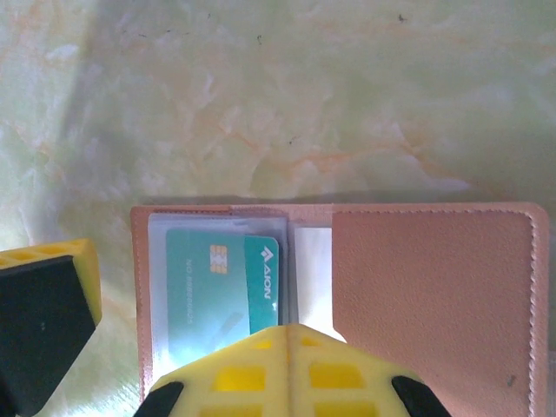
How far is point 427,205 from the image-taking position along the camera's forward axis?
10.6 cm

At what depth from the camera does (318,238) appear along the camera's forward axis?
0.124 m

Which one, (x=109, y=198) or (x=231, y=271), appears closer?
(x=231, y=271)

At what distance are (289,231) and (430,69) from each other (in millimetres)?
71

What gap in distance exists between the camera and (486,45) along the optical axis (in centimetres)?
9.7

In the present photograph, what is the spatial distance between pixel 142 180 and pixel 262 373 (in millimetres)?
126

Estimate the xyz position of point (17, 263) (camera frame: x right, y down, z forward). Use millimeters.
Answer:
(-93, 19, 118)

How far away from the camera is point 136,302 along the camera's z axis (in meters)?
0.172

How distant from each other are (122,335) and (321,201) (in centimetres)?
13.4

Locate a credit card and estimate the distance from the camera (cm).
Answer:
(204, 287), 14.0 cm

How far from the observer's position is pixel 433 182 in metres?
0.105

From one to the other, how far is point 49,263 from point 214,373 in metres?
0.090

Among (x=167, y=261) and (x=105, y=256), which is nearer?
(x=167, y=261)

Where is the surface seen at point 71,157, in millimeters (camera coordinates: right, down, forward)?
(-120, -29, 192)

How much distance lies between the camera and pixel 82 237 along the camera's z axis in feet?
0.626

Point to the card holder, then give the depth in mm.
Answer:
[417, 296], 108 mm

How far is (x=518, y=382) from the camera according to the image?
0.317 feet

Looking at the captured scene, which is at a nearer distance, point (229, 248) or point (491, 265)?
point (491, 265)

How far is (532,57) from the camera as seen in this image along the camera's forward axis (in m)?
0.092
